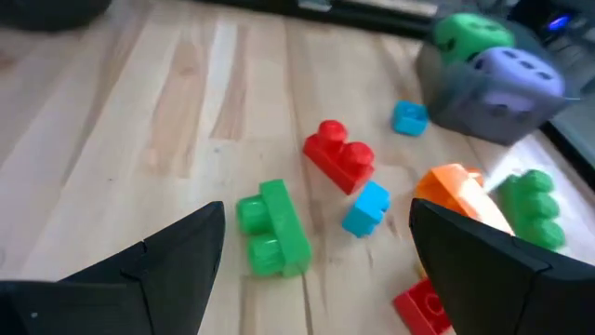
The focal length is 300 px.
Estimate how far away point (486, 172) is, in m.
0.339
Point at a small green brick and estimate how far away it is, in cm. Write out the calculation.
Pixel: (280, 250)
Opposite edges: (256, 195), (288, 276)
Apparent span = √((288 - 256)² + (276 - 195)²) = 87 px
Physical span ≈ 6.1 cm
Distance = focal length · physical span / apparent span = 300 · 6.1 / 87 = 21.0 cm
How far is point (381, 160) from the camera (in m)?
0.315
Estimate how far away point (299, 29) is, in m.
0.464
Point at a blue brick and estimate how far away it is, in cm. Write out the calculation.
Pixel: (363, 219)
Opposite edges: (353, 233), (382, 188)
Apparent span = √((382 - 353)² + (233 - 188)²) = 54 px
Physical span ≈ 4.4 cm
Distance = focal length · physical span / apparent span = 300 · 4.4 / 54 = 24.4 cm
